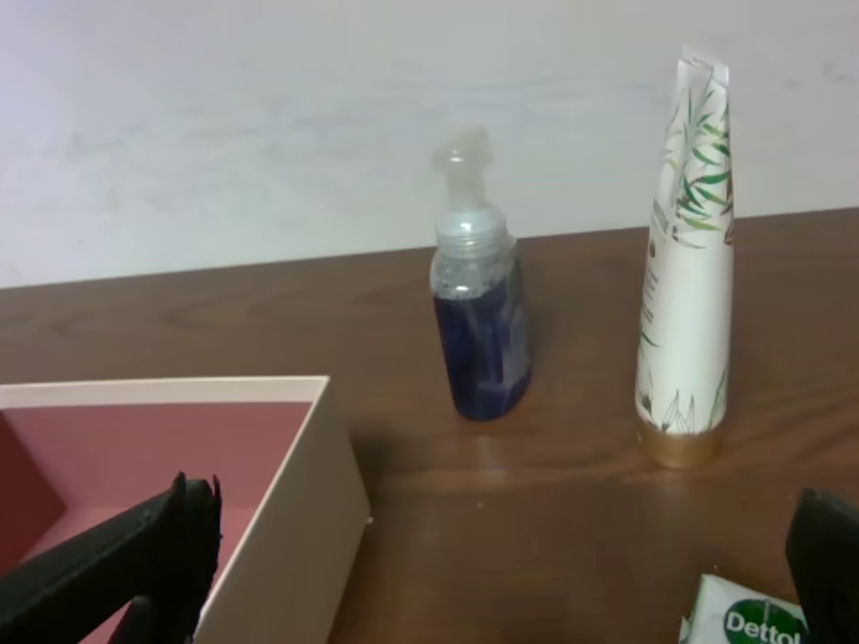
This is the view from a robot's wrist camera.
[request] What depth would a depth sensor at the camera report for the bottle near (476, 276)?
[reply] 0.326 m.
[request] Check the distance from my fingertips to the soap packet near (739, 616).
[reply] 0.169 m.
[request] In the left-right direction, how far is the bottle near (476, 276) from the fingers?
[reply] 0.015 m to the left.
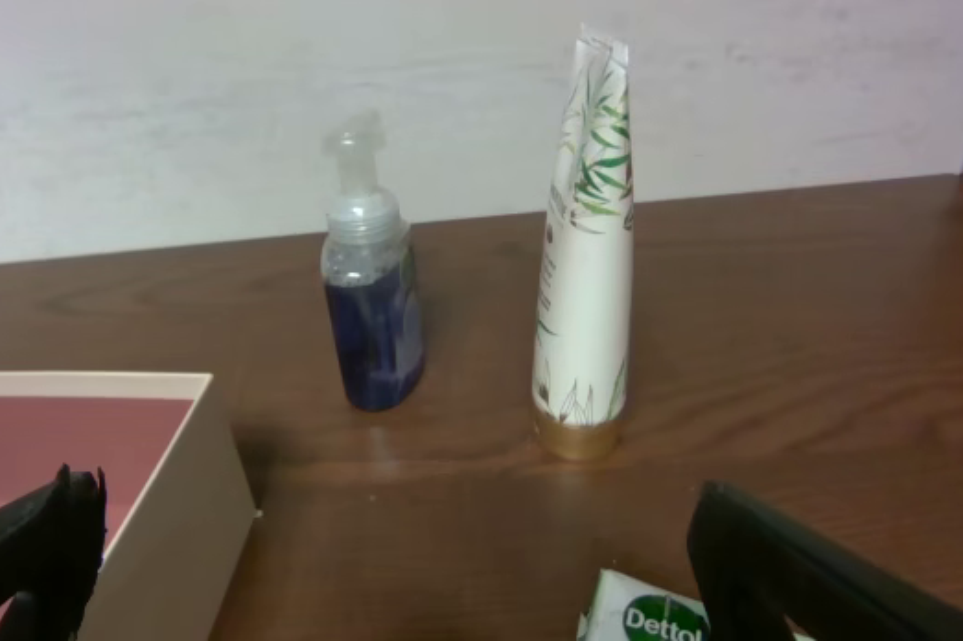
[request] What depth would a depth sensor at the camera report for the small green-and-white Dettol packet?
[reply] 0.216 m.
[request] Check the distance from my fingertips to the bottle near (369, 264).
[reply] 0.239 m.
[request] In the left-right direction, how far is the small green-and-white Dettol packet from the fingers?
[reply] 0.089 m to the right.
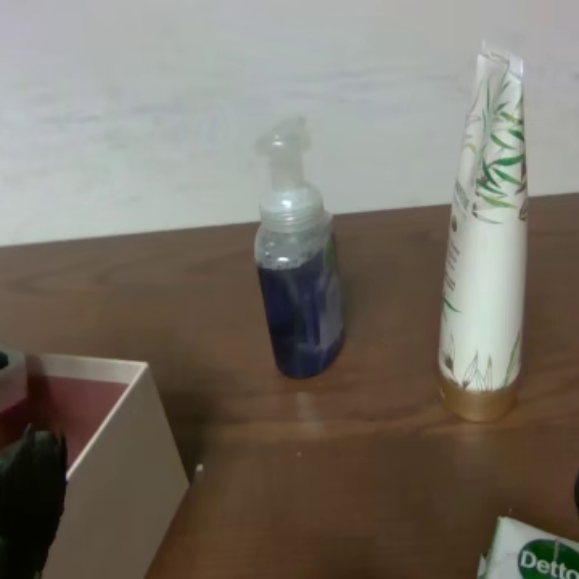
[request] What depth would a depth sensor at the camera report for the bottle near (296, 250)?
[reply] 0.326 m.
[request] Check the distance from my fingertips to the small green-and-white Dettol packet.
[reply] 0.169 m.
[request] In the left-right direction, how far is the bottle near (296, 250) from the fingers?
[reply] 0.015 m to the left.
